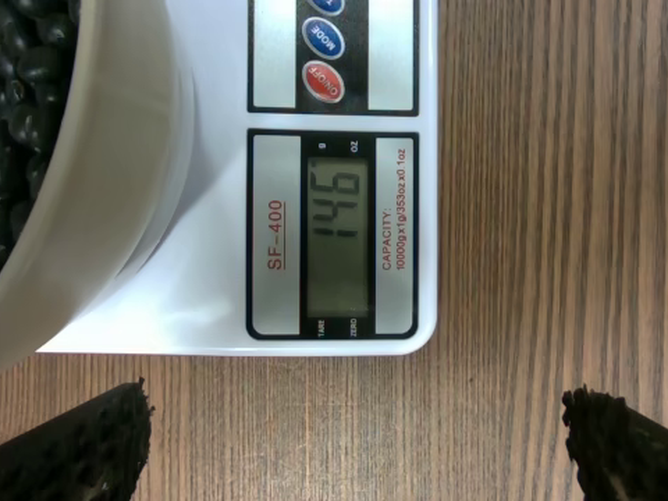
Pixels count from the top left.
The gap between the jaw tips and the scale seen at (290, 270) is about 63 mm.
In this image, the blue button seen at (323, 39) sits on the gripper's left.
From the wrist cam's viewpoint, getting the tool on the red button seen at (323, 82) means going up.
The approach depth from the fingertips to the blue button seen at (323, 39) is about 92 mm.
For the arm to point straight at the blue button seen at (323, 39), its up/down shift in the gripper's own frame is 70 mm up.
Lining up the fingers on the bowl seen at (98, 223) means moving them 53 mm left and 38 mm up.
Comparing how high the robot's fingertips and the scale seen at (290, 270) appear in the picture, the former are lower.
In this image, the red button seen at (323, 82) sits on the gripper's left.
